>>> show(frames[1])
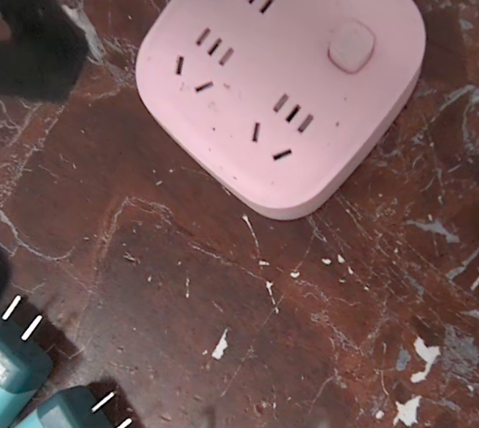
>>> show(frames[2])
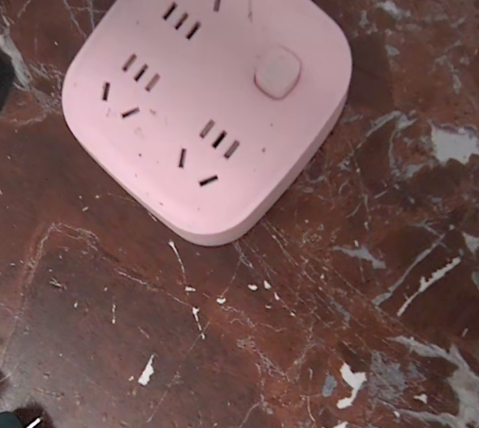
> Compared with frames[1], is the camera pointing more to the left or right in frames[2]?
right
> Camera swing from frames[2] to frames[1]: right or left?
left
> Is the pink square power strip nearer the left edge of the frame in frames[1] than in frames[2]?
no
